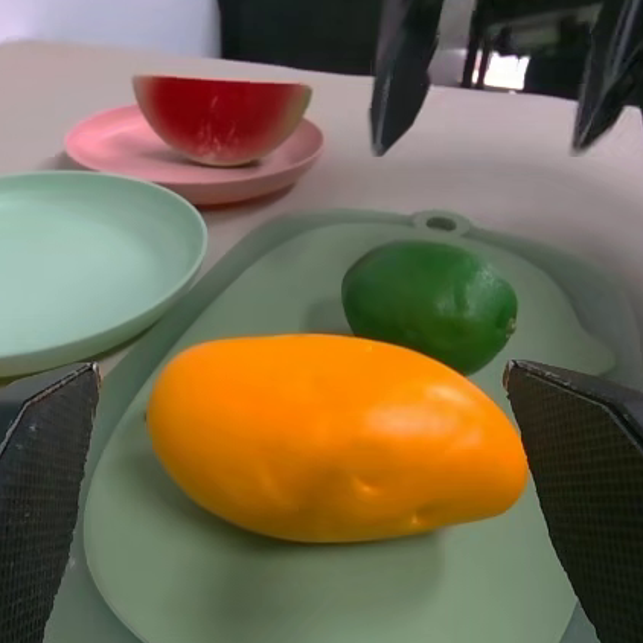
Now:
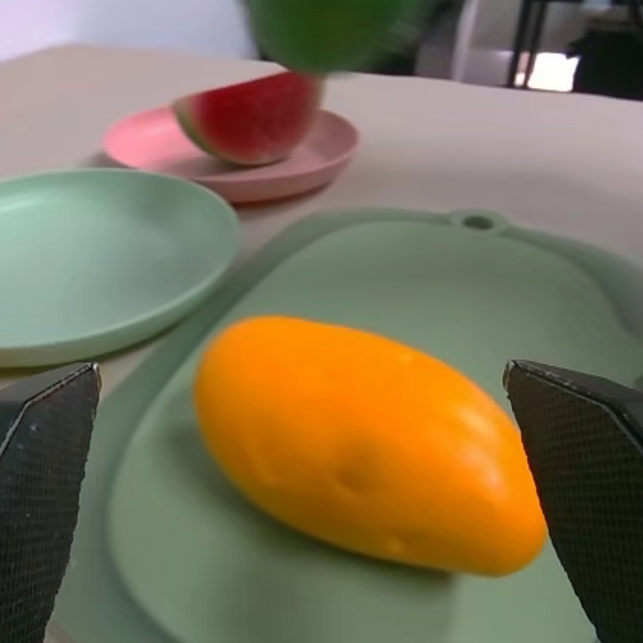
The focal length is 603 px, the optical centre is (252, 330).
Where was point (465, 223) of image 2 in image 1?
[428, 224]
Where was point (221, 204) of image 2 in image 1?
[188, 207]
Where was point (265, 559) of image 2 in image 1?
[242, 568]
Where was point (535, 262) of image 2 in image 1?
[497, 263]
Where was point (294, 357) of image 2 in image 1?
[267, 366]
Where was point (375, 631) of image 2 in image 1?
[352, 635]
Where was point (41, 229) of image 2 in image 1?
[3, 234]
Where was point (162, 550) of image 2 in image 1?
[138, 563]
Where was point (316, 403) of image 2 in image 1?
[290, 412]
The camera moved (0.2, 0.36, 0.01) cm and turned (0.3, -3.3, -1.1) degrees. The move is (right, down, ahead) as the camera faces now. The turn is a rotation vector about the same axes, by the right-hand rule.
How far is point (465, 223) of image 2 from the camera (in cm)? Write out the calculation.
Same point in image 1: (428, 224)
Lens distortion: small
With the camera's turn undone = (428, 224) rotated by (-0.3, 3.3, 1.1) degrees = (468, 229)
Shift in y = 229 − 223 = 6 px, too small to triangulate
Depth by eye ≈ 36.2 cm
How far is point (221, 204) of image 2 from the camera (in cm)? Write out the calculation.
Same point in image 1: (188, 207)
Lens distortion: small
With the camera's turn undone = (188, 207) rotated by (-0.3, 3.3, 1.1) degrees = (225, 210)
Shift in y = 210 − 204 = 6 px, too small to triangulate
Depth by eye ≈ 33.9 cm
